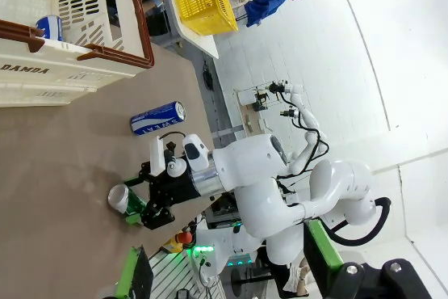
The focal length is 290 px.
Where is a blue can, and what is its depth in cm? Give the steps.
Position in the image: (159, 116)
Opposite edges: (131, 127), (183, 110)
Size in pixels = sqrt((183 - 131)^2 + (127 - 110)^2) = 55 px
Physical size ≈ 13.8 cm
Depth = focal length * physical size / size in pixels = 290 * 13.8 / 55 = 72.8 cm
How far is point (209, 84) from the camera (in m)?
4.290
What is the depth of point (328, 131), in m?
4.125
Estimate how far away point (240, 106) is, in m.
2.710
